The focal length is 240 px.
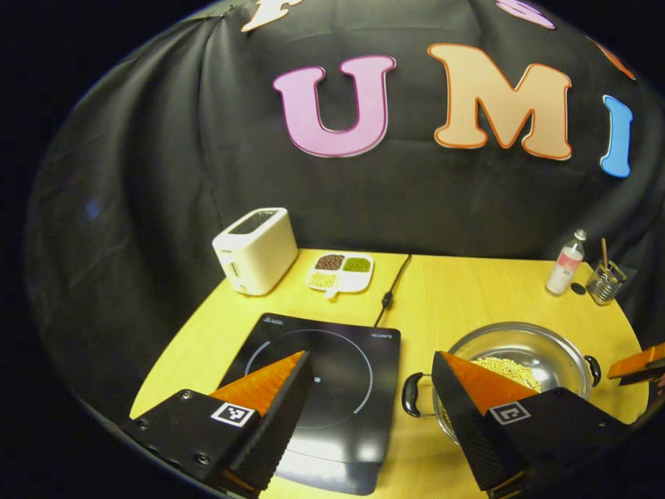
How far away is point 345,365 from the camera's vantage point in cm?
30.7

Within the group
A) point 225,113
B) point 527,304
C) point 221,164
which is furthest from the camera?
point 221,164

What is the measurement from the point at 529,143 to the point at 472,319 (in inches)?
17.99

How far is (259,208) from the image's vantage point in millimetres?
701

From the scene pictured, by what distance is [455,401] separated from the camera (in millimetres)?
81

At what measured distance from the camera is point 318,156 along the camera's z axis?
0.542 metres

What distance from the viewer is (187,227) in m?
0.671

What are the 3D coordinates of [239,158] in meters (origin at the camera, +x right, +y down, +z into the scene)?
(-0.288, -0.305, 0.619)

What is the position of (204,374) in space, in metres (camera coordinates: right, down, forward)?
(-0.271, 0.273, 0.358)

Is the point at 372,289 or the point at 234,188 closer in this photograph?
the point at 372,289

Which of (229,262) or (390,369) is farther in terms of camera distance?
(229,262)

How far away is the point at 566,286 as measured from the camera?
33.9cm

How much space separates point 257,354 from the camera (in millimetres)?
347

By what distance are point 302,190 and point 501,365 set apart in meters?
0.633

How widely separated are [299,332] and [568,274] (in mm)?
590

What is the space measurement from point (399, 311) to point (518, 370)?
0.274m

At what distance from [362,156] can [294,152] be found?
7.04 inches

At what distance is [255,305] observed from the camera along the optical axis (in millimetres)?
535

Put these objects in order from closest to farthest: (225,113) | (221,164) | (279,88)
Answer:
(279,88) → (225,113) → (221,164)

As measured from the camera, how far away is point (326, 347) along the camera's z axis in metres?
0.344

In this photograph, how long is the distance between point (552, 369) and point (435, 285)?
340 mm

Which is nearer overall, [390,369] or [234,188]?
[390,369]

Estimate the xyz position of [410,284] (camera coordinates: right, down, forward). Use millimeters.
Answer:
(179, 93, 518)
